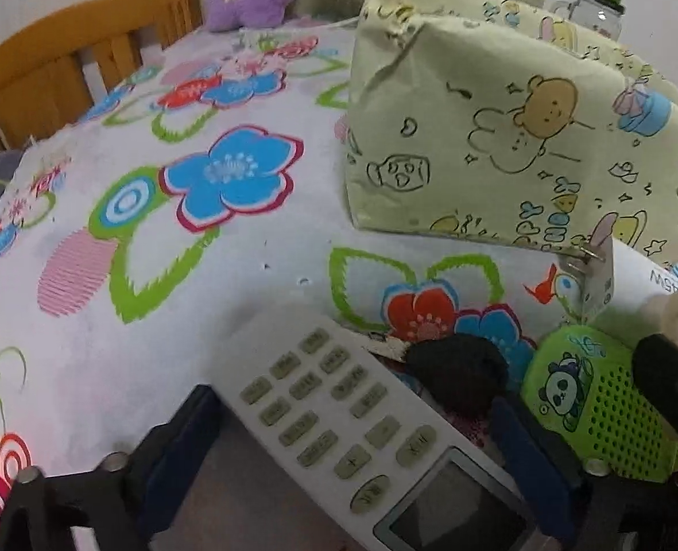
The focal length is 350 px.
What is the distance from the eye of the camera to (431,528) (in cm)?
7.5

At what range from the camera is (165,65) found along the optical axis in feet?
1.080

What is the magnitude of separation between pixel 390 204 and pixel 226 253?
76 millimetres

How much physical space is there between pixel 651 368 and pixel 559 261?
0.091 m

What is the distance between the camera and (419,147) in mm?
117

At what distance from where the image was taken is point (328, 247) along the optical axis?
0.157 m

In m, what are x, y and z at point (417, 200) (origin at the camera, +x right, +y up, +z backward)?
(0.032, 0.031, -0.139)

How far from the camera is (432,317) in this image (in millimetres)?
136

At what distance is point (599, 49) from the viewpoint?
16.8 cm

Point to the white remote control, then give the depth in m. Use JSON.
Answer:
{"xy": [379, 448], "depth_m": 0.089}

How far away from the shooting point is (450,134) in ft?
0.361

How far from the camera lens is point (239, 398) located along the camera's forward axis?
9.9 centimetres

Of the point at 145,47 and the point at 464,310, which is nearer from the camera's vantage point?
the point at 464,310

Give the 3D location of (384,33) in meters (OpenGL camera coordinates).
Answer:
(0.012, 0.070, -0.084)

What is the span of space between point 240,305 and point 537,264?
0.138 m

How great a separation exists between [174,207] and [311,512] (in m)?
0.161

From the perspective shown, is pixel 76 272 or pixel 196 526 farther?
pixel 76 272

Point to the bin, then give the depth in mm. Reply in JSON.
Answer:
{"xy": [534, 150], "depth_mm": 108}
